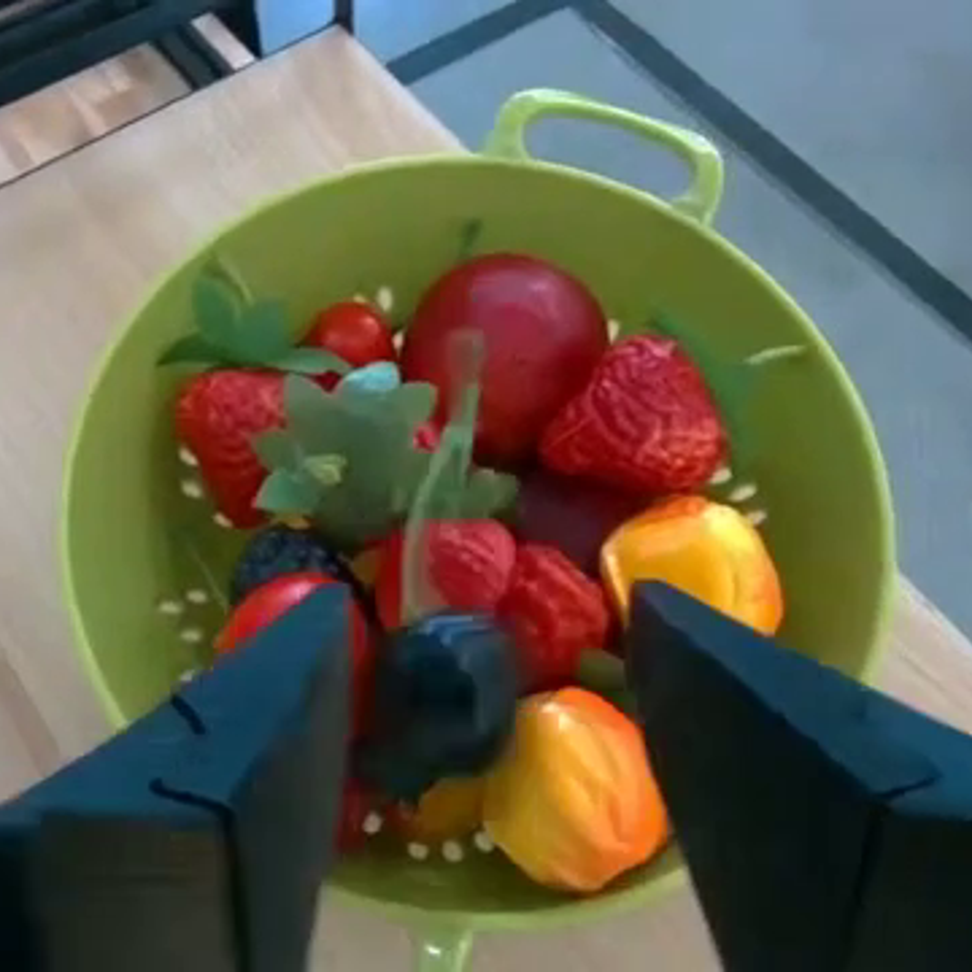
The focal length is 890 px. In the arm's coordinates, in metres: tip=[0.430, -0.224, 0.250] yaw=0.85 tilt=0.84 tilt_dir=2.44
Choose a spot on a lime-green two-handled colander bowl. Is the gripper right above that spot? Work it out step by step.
Lime-green two-handled colander bowl: pixel (360, 233)
Where the gripper would land: (500, 675)
Gap right in the image ≈ -0.026 m
Gap up in the image ≈ 0.106 m
Image right, in the arm's axes = (cos(yaw), sin(yaw)) = (cos(0.85), sin(0.85)) = (0.660, 0.751)
Image up, in the arm's axes = (-sin(yaw), cos(yaw)) = (-0.751, 0.660)
Move = gap right * image right + gap up * image up = -0.026 * (0.660, 0.751) + 0.106 * (-0.751, 0.660) = (-0.097, 0.050) m
New position = tip + move = (0.430, -0.224) + (-0.097, 0.050) = (0.333, -0.174) m
Length of the move = sqrt((-0.097)^2 + 0.050^2) = 0.109 m
Lined up (within 0.02 m)? 0.109 >= 0.02, so no
